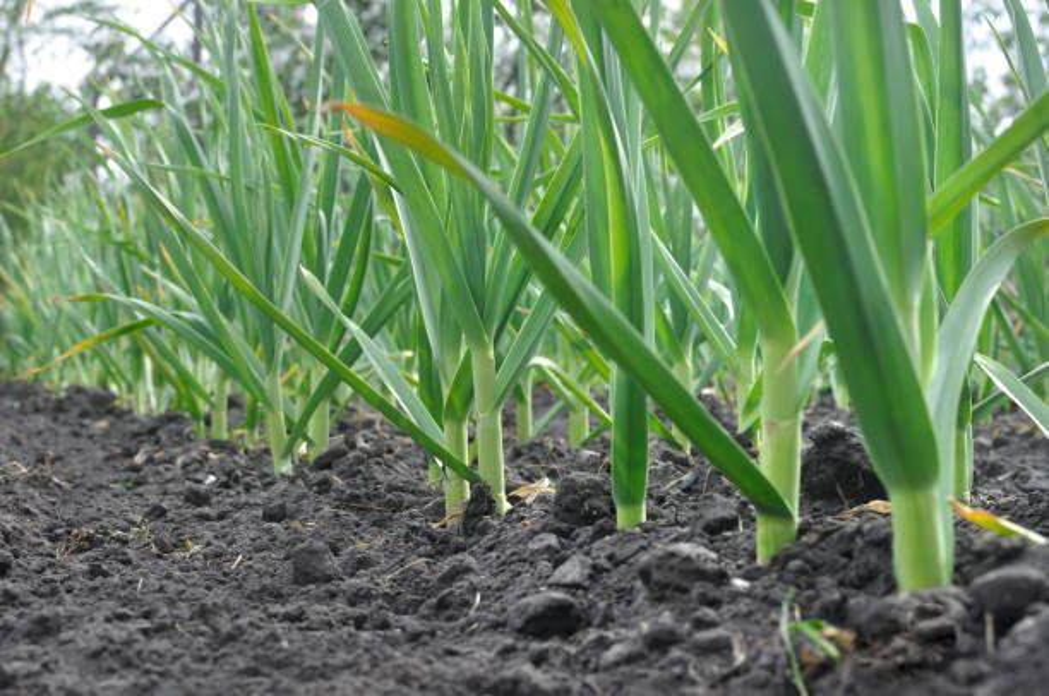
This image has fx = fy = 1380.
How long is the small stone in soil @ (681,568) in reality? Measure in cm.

3.8

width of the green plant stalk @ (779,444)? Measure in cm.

1.9

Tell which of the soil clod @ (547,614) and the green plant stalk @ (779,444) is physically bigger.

green plant stalk

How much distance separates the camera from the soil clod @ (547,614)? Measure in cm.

64.4

